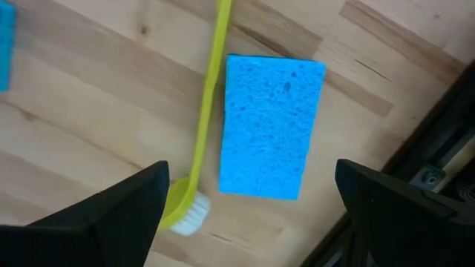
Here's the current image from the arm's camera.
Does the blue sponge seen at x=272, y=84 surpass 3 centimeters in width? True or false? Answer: true
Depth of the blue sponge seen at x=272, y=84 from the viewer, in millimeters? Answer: 155 millimeters
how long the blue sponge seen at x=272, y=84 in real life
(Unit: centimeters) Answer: 10.2 centimeters
